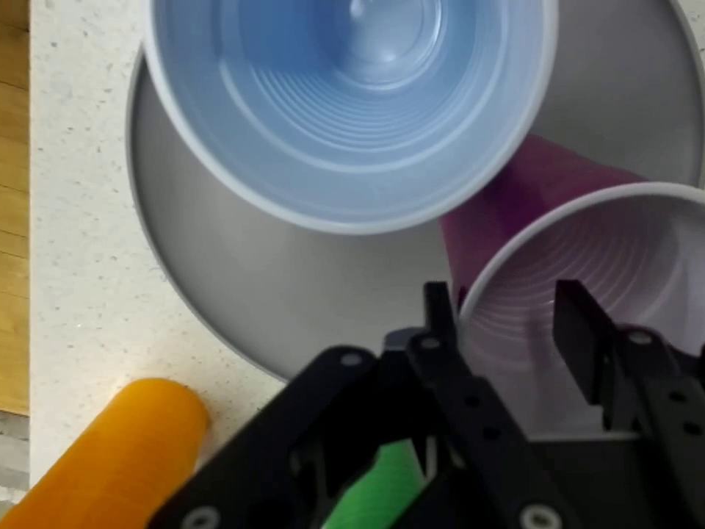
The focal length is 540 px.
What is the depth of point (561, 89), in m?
0.231
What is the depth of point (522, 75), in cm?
13.3
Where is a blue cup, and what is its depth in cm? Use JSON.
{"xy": [377, 144], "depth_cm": 17.4}
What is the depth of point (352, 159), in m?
0.163
